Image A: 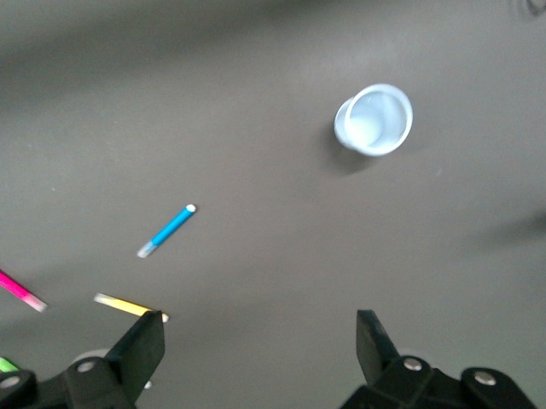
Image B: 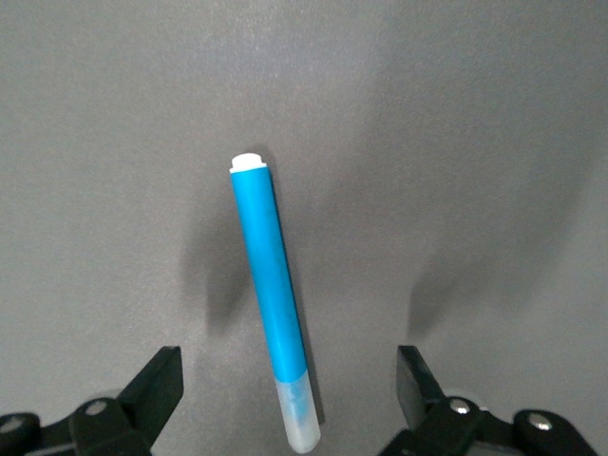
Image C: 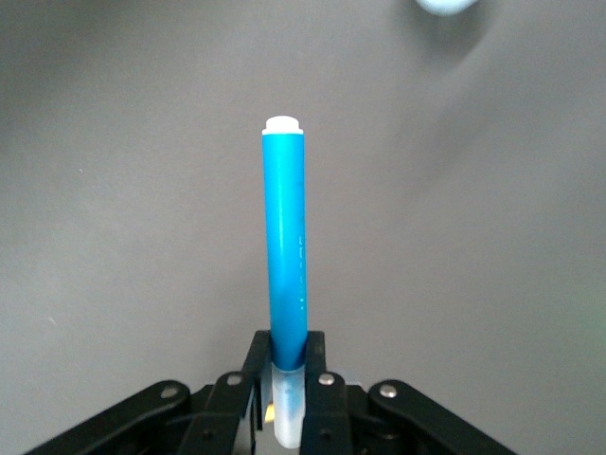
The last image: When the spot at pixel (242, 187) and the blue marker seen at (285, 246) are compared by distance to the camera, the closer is the blue marker seen at (285, 246).
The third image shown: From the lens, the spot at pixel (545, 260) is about 43.9 cm away.
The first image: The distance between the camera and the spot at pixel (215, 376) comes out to 63.2 cm.
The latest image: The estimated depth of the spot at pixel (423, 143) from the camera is 38.8 cm.
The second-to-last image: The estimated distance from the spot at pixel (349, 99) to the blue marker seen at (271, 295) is 8.7 cm.
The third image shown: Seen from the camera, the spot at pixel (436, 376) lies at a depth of 46.1 cm.
